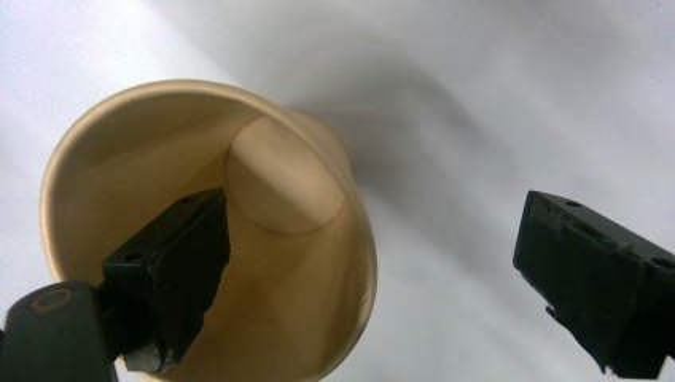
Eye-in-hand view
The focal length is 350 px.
Checking the spot at pixel column 417, row 110 against the spot at pixel column 545, row 271, the one with less depth is the spot at pixel column 545, row 271.
In this photo, of the spot at pixel column 279, row 245 and the spot at pixel column 99, row 222, the one closer to the camera is the spot at pixel column 99, row 222.
In this image, the depth of the spot at pixel column 585, row 120 is roughly 13 cm.
The Euclidean distance from the spot at pixel column 585, row 120 to the spot at pixel column 29, row 159 measures 24 cm.
The range from the camera to the spot at pixel column 29, row 159 is 16 cm.
The picture puts the spot at pixel column 640, row 54 at a depth of 12 cm.
